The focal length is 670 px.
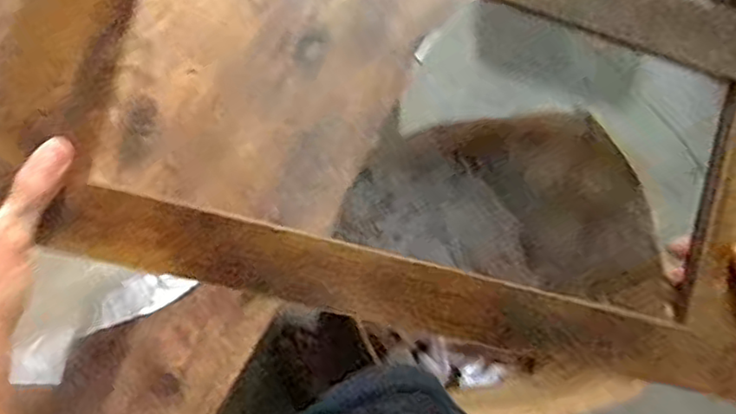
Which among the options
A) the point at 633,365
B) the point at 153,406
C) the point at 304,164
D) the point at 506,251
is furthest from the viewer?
the point at 506,251

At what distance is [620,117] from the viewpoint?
1733mm

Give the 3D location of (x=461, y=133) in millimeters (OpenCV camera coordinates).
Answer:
(200, -169, 1572)

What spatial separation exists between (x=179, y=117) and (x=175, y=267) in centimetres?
28.7

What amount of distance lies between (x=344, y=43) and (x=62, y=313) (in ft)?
1.246

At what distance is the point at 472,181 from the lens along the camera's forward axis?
5.120ft

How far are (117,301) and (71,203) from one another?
0.270 meters

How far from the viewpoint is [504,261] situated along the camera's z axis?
1.476 m

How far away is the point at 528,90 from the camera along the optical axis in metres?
1.758

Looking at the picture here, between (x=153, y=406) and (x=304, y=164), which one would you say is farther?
(x=304, y=164)

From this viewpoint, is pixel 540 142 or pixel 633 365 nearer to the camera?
pixel 633 365

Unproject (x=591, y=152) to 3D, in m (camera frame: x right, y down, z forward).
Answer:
(0.505, -0.135, 1.689)

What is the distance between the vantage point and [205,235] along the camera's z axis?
406mm

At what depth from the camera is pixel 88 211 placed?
0.371 metres

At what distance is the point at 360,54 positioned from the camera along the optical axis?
0.678m

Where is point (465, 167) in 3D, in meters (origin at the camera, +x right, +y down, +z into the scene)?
(0.206, -0.091, 1.555)

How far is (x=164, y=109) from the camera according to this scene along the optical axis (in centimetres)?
64.9

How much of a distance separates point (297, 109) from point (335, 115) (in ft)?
0.125

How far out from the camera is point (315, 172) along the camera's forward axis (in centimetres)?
66.4

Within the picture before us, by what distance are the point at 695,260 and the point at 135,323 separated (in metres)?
0.462

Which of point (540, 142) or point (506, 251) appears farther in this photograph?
point (540, 142)

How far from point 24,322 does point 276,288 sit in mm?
304

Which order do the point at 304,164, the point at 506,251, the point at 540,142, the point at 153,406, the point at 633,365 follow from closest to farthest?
the point at 633,365, the point at 153,406, the point at 304,164, the point at 506,251, the point at 540,142
